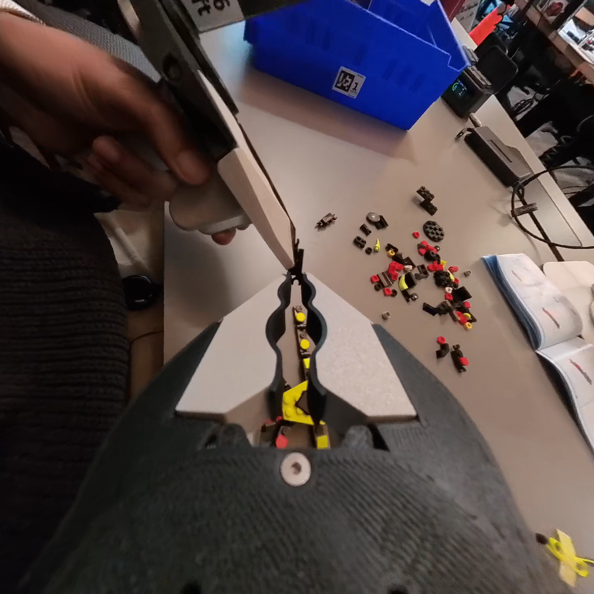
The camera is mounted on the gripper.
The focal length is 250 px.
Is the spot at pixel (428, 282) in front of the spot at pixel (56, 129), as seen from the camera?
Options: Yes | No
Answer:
No
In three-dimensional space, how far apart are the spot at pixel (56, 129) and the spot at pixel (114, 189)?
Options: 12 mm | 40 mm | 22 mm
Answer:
40 mm
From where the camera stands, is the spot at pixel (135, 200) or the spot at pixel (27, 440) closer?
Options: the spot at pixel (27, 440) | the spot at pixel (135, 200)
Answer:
the spot at pixel (27, 440)
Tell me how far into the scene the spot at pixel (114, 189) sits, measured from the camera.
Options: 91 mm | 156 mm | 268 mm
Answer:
156 mm
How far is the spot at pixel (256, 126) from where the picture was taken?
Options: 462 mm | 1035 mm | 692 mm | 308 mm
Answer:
308 mm
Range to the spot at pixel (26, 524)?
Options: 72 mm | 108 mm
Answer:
108 mm
